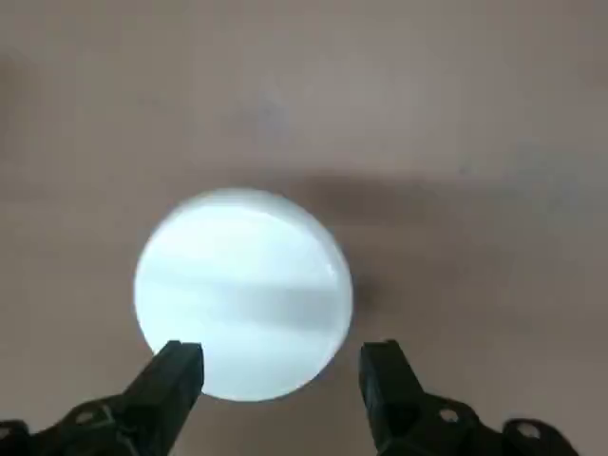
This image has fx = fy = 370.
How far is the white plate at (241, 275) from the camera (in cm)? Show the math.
Real size ≈ 16.5 cm
Opposite edges: (160, 225), (329, 361)
Size in the image = √((329 - 160)² + (361 - 225)²) = 217 px
Distance from the camera = focal length × real size / size in the image = 370 × 16.5 / 217 = 28.1 cm
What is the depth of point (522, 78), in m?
0.251
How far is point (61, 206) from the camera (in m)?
0.312
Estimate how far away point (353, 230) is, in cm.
29.0
